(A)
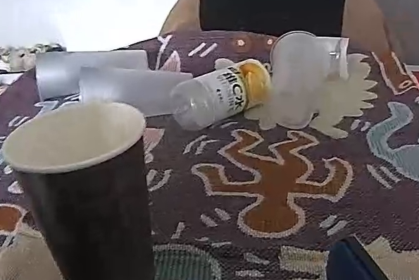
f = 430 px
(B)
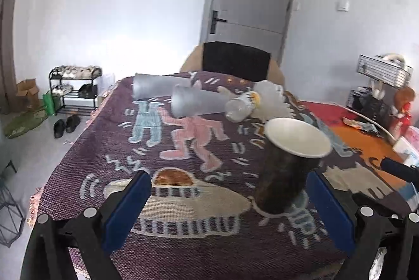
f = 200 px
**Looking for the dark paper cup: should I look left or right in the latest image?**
Right

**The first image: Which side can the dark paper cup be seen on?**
Left

